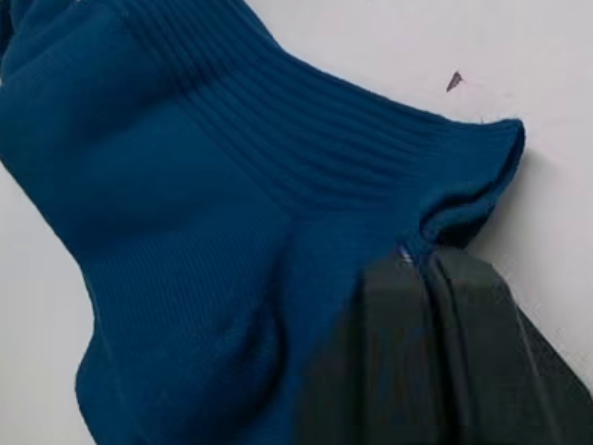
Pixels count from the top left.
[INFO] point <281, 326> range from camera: 0.120 metres
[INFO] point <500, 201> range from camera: 0.122 metres
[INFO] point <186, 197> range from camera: 0.147 metres
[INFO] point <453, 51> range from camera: 0.150 metres
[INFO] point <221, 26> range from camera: 0.171 metres
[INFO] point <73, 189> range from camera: 0.156 metres
